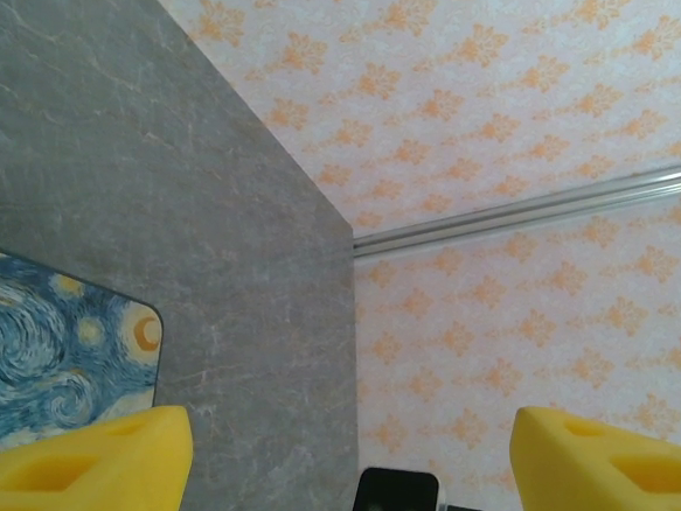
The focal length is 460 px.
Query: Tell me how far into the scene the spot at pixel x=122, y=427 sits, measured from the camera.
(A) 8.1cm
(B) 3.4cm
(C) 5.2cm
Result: (A)
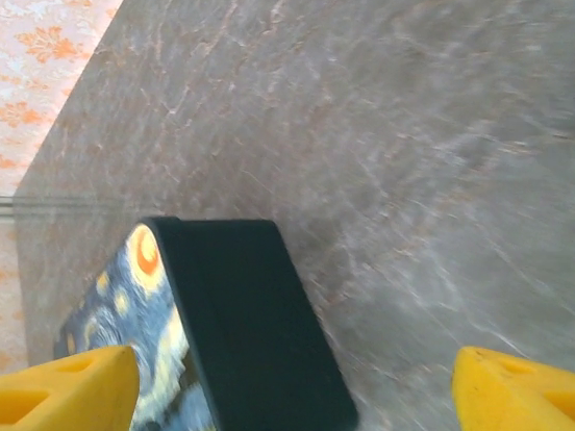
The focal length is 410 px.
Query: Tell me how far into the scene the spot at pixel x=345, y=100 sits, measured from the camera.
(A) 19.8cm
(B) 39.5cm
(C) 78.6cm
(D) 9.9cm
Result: (A)
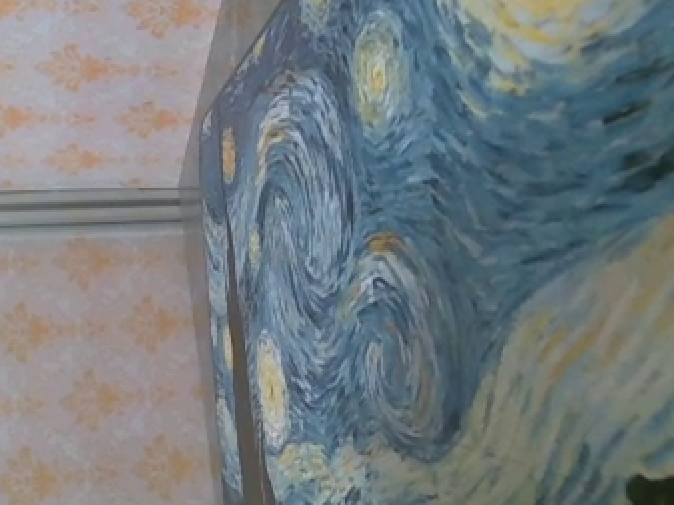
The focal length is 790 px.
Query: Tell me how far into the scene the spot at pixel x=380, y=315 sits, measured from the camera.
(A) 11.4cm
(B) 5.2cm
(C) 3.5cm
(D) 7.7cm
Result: (A)
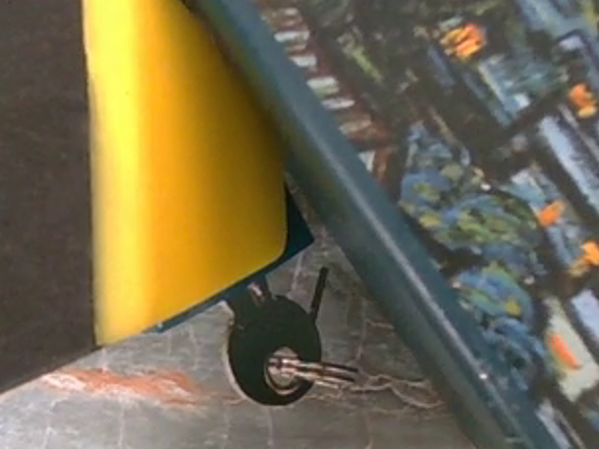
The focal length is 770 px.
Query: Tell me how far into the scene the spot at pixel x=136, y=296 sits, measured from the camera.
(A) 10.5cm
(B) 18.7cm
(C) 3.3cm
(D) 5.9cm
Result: (D)
